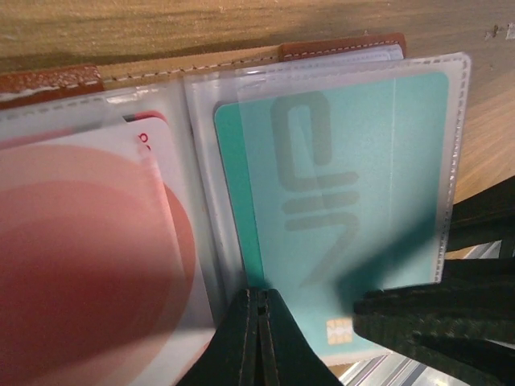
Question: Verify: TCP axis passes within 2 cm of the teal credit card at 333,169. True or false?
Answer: False

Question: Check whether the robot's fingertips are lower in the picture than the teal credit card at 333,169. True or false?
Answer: True

